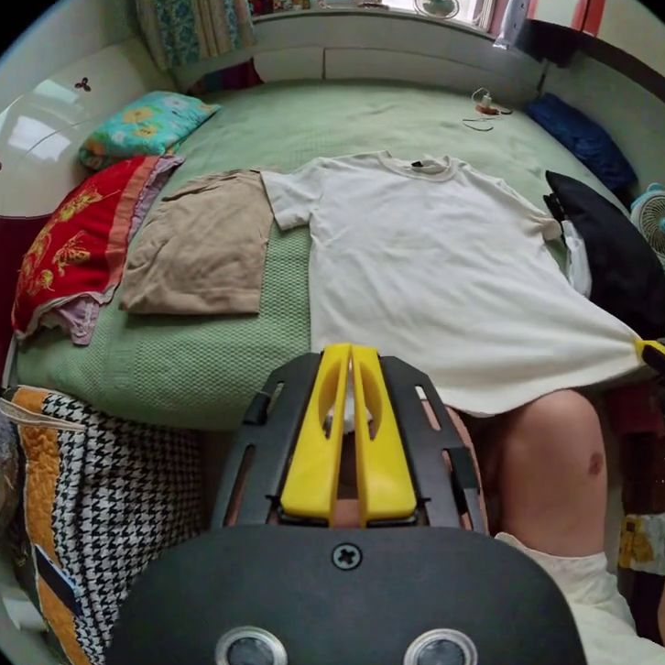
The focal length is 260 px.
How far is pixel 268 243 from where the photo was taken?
48.3 cm

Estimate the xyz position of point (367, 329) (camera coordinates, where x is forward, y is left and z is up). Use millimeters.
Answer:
(410, -56, 6)

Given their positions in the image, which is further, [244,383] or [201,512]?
[201,512]

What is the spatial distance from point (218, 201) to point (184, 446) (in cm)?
66.4

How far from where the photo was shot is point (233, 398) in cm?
39.4

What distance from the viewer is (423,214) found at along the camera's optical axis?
0.50m

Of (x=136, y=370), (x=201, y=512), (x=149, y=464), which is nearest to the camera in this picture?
(x=136, y=370)

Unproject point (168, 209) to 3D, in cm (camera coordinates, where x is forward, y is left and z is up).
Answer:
(49.3, 37.9, 28.9)

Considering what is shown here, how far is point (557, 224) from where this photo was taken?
0.42 metres

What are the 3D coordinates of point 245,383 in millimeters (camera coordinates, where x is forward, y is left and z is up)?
(394, 139, -78)

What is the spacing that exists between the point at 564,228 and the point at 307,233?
0.59 metres

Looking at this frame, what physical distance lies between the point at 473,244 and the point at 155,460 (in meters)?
0.88

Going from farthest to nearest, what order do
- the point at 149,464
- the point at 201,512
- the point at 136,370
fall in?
the point at 201,512, the point at 149,464, the point at 136,370

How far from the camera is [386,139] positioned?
67.1cm

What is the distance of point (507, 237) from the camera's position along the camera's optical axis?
46.5 centimetres

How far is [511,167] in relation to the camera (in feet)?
2.04

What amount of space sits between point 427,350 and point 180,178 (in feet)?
2.79

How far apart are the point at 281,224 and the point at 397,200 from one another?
258 mm

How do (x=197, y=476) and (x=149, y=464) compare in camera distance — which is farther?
(x=197, y=476)

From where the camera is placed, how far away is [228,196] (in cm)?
50.9

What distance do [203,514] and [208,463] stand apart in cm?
18.5

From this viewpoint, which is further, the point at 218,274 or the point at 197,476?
the point at 197,476

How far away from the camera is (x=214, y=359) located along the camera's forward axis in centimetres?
40.3
